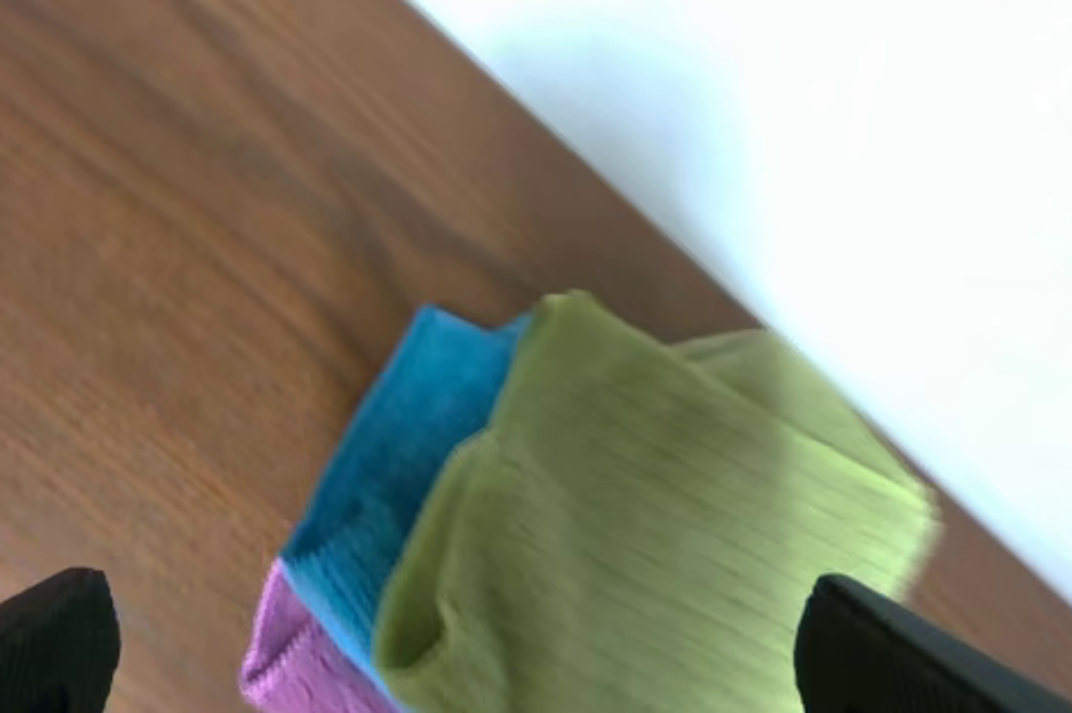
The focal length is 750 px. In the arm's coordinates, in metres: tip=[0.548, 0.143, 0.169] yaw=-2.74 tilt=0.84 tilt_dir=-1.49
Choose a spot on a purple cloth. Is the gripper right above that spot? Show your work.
Purple cloth: at (302, 686)
Spot straight below the gripper: (304, 605)
Offset right in the picture ≈ 0.008 m
Offset up in the picture ≈ -0.023 m
Picture right, in the arm's axes = (cos(yaw), sin(yaw)) = (cos(-2.74), sin(-2.74)) = (-0.920, -0.391)
Picture up, in the arm's axes = (-sin(yaw), cos(yaw)) = (0.391, -0.920)
Move = offset right * picture right + offset up * picture up = 0.008 * (-0.920, -0.391) + (-0.023) * (0.391, -0.920) = (-0.016, 0.018) m
Goal = tip + move = (0.548, 0.143) + (-0.016, 0.018) = (0.532, 0.161) m
Distance to move = sqrt((-0.016)^2 + 0.018^2) = 0.024 m
Lined up (within 0.02 m)? 0.024 >= 0.02, so no
